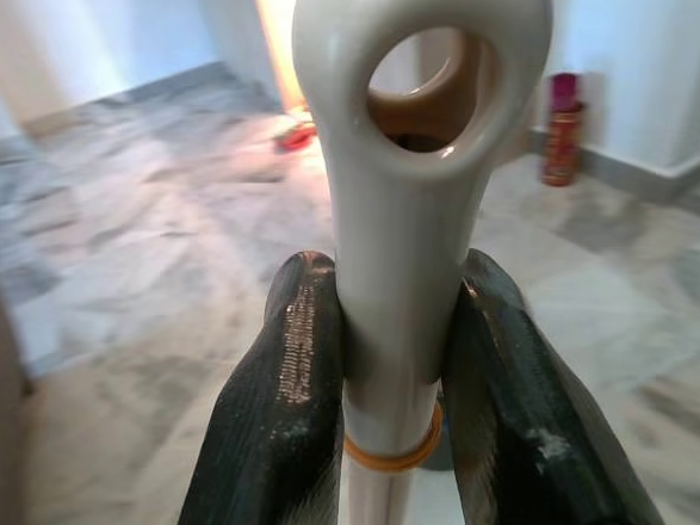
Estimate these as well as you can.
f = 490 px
What distance separates the spot at pixel (x=642, y=366) from the camera? The depth is 0.923 metres.
What distance separates the broom handle at pixel (x=401, y=210) from the camera? The depth is 0.062 metres.
What distance separates the spot at pixel (x=452, y=346) from the camera? The depth is 0.083 metres.
